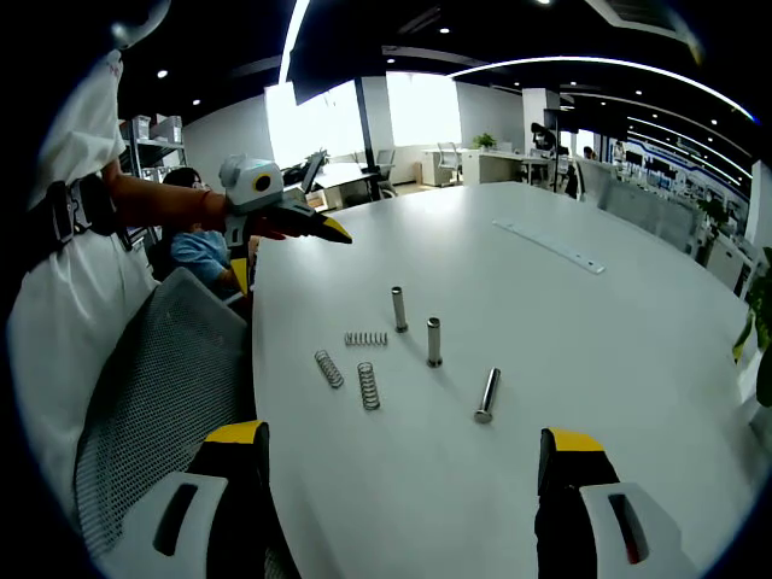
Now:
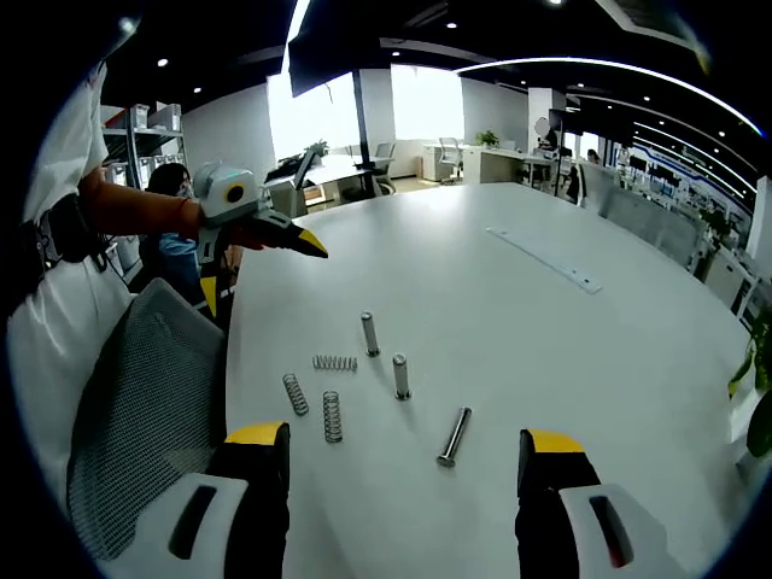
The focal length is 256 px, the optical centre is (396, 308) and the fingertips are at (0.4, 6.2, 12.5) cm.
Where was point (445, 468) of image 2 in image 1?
[481, 424]
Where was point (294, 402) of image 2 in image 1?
[329, 376]
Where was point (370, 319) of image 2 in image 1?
[400, 293]
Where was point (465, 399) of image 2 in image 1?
[493, 364]
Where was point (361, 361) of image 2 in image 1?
[391, 336]
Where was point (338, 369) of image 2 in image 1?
[369, 344]
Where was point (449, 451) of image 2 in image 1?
[484, 406]
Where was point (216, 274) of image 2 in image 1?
[246, 257]
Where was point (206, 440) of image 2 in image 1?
[233, 419]
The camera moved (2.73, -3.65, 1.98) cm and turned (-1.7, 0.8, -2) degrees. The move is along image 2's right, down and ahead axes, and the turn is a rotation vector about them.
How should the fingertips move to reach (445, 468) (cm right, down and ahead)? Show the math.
In image 1: (481, 424)
Lens distortion: too large to triangulate
Depth ~ 18.5 cm
Right of the camera ~ 4.2 cm
Down from the camera ~ 13.7 cm
From the fingertips = (right, down, depth) - fingertips = (4.2, 13.7, 18.5) - (0.4, 6.2, 12.5) = (3.8, 7.5, 6.0) cm
Between the fingers? no
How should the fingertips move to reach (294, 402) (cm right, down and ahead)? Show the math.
In image 1: (329, 376)
Lens distortion: too large to triangulate
Depth ~ 23.7 cm
Right of the camera ~ -10.5 cm
Down from the camera ~ 9.7 cm
From the fingertips = (right, down, depth) - fingertips = (-10.5, 9.7, 23.7) - (0.4, 6.2, 12.5) = (-10.9, 3.5, 11.2) cm
Between the fingers? no
